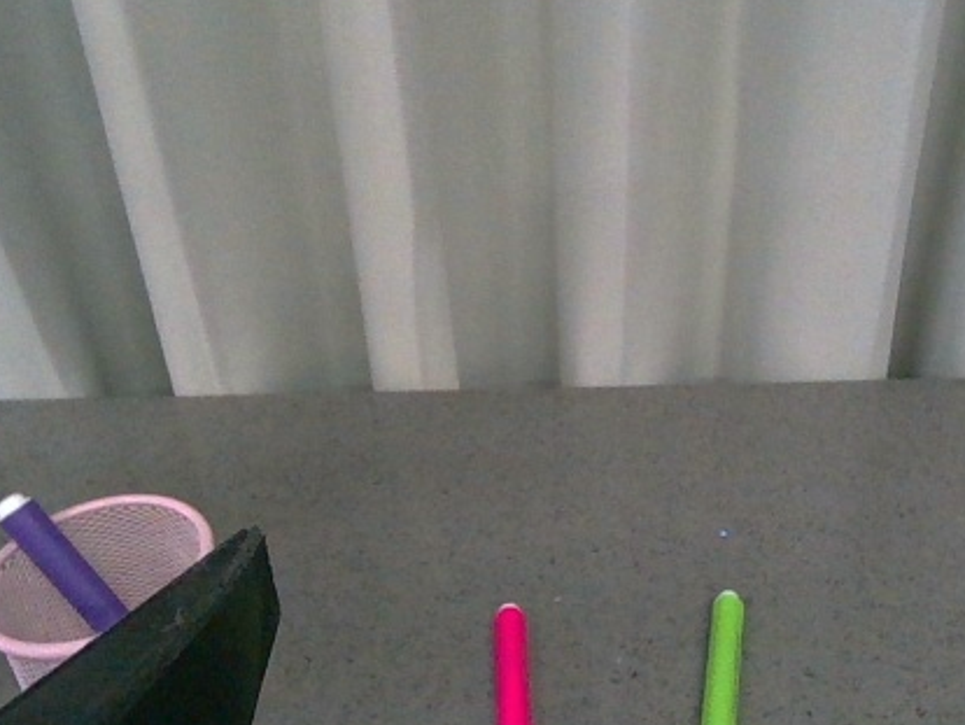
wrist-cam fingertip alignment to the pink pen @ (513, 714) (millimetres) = left by 31, down by 278
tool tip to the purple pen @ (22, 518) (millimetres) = 288
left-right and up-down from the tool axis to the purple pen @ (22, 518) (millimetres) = left by 192, down by 135
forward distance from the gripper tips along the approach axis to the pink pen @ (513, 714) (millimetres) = 202
